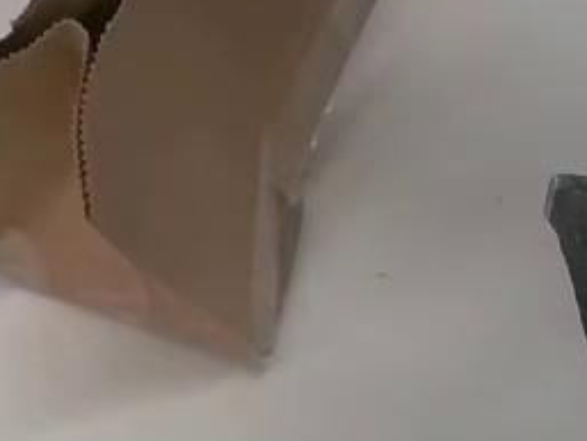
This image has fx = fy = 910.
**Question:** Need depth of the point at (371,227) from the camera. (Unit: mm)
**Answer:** 322 mm

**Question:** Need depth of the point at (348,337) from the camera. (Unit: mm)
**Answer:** 294 mm

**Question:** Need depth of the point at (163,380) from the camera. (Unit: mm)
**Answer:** 277 mm

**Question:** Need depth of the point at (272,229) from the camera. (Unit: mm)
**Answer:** 246 mm

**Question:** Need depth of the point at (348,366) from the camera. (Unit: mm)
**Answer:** 286 mm

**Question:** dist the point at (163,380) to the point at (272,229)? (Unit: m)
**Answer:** 0.065 m

